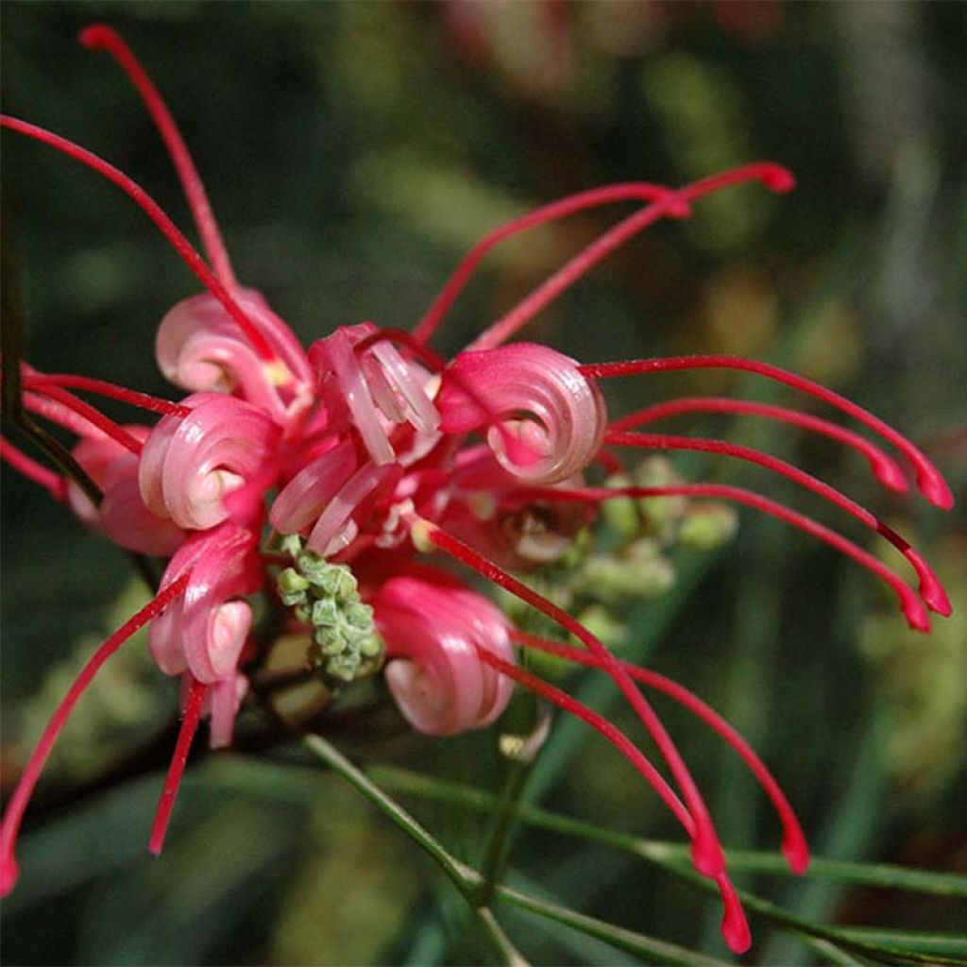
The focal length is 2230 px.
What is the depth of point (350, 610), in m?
0.129
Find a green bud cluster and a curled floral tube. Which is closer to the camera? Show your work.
Green bud cluster: at (623, 555), depth ≈ 15.4 cm
Curled floral tube: at (442, 652), depth ≈ 13.3 cm
Compare the depths: 13.3 < 15.4
Answer: curled floral tube
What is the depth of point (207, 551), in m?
0.131
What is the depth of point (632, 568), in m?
0.152
